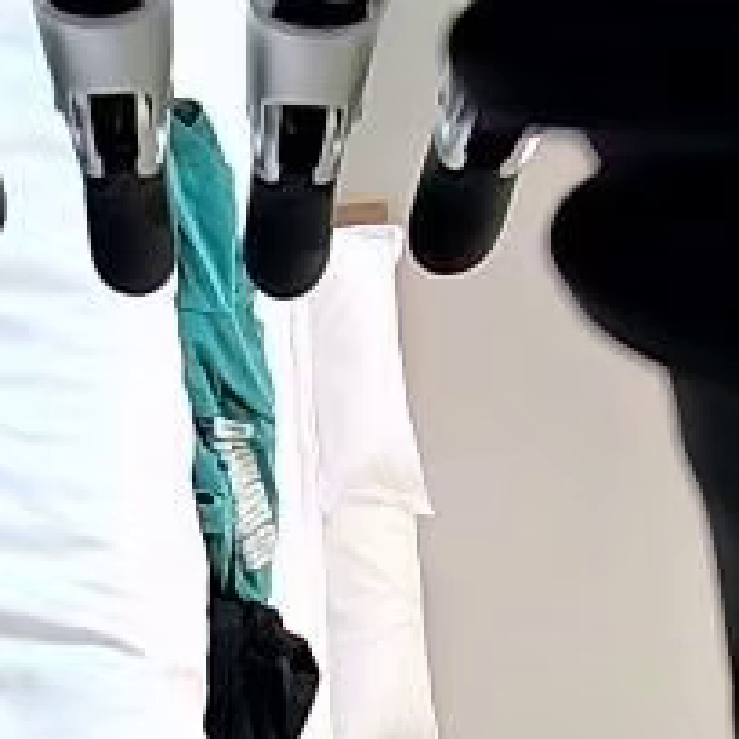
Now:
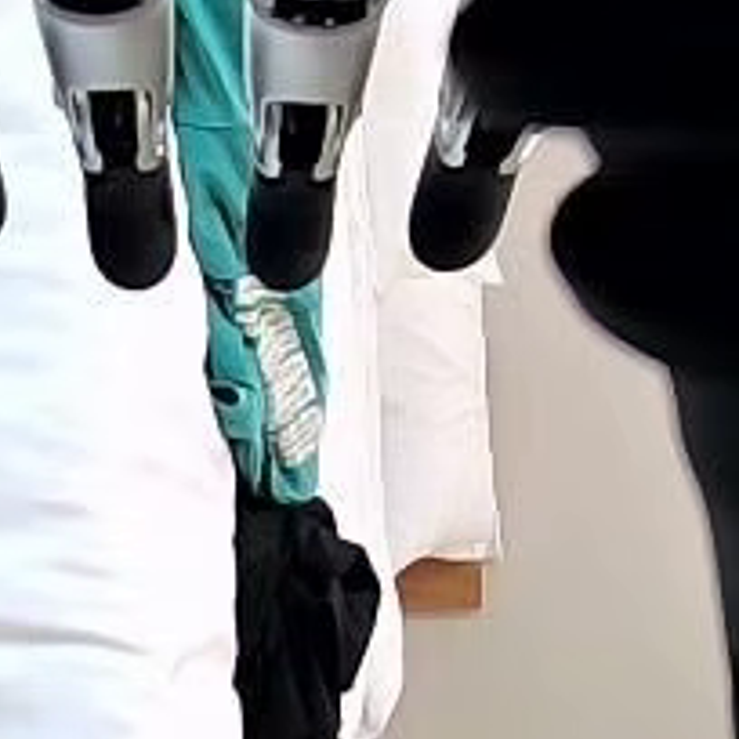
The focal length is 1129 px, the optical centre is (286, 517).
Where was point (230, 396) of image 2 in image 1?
[206, 499]
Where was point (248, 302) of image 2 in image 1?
[222, 436]
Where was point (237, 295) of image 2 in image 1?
[214, 430]
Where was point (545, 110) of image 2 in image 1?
on the gripper
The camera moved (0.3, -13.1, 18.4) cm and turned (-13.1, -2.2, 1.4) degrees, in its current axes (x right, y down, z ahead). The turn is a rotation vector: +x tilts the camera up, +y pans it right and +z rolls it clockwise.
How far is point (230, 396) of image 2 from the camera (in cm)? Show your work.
Same point in image 1: (206, 499)
Lens distortion: small
Corrected for the turn = (206, 499) rotated by (13.1, 2.2, -1.4) degrees = (244, 237)
Parallax in y = 237 − 396 = -159 px
Pixels from centre = 237 − 517 = -280 px
Depth = (focal length × move down − pixels from centre × move ahead) ÷ parallax = (1129 × (-13.1) − (-280) × 18.4) ÷ (-159) = (-14789.9 − (-5152)) ÷ (-159) = -9637.9 ÷ (-159) = 60.6 cm
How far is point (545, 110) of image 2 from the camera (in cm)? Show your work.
Same point in image 1: it moves with the camera, so can't triangulate
Depth by eye ≈ 6.6 cm
